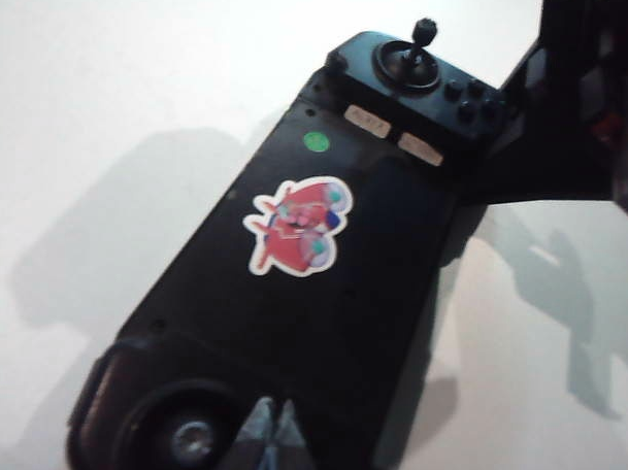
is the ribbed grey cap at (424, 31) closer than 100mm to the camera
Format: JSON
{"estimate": false}
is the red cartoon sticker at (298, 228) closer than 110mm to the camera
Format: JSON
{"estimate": false}
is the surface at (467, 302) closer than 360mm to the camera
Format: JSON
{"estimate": true}
